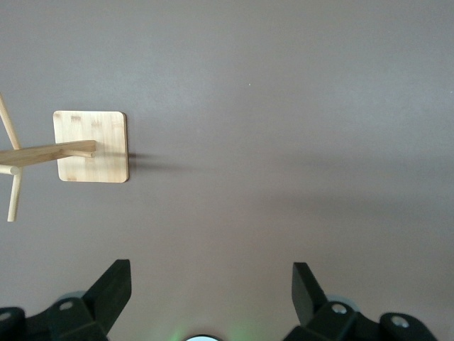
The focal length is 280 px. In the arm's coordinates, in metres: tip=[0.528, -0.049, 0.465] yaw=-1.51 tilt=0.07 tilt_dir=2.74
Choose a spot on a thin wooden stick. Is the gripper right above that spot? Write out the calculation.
Thin wooden stick: at (3, 113)
Going straight down, the gripper lands at: (230, 170)
Error right in the picture ≈ -0.318 m
Error up in the picture ≈ 0.119 m
Picture right, in the arm's axes = (cos(yaw), sin(yaw)) = (cos(-1.51), sin(-1.51)) = (0.061, -0.998)
Picture up, in the arm's axes = (-sin(yaw), cos(yaw)) = (0.998, 0.061)
Move = error right · picture right + error up · picture up = -0.318 · (0.061, -0.998) + 0.119 · (0.998, 0.061) = (0.099, 0.325) m
Target = tip + move = (0.528, -0.049) + (0.099, 0.325) = (0.627, 0.276) m
Distance to move = √(0.099² + 0.325²) = 0.340 m
Lined up (within 0.02 m)? 0.340 ≥ 0.02, so no
